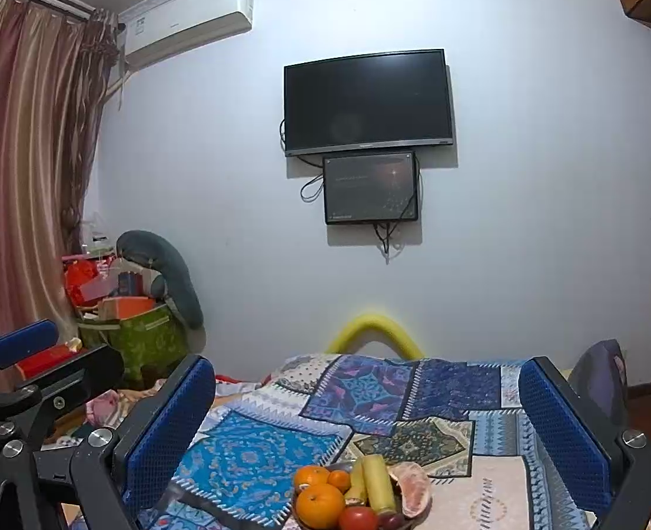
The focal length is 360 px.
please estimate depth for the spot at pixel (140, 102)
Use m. About 1.83 meters
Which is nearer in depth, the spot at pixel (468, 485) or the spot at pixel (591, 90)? The spot at pixel (468, 485)
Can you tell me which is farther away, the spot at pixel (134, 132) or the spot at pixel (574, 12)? The spot at pixel (134, 132)
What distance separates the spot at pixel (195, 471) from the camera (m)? About 0.50 meters
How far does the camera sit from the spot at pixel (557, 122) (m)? About 1.27 meters
